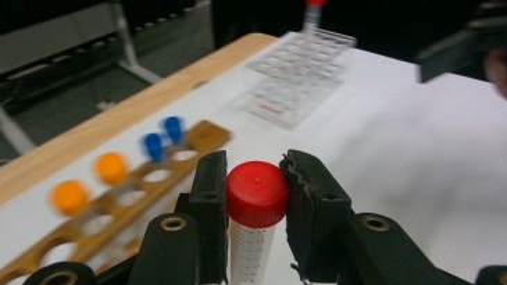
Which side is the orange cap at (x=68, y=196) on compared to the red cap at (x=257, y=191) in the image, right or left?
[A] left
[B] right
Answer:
[A]
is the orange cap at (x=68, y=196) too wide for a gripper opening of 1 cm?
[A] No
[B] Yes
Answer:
[B]
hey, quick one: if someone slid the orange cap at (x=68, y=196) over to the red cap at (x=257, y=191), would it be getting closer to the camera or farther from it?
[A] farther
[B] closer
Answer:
[B]
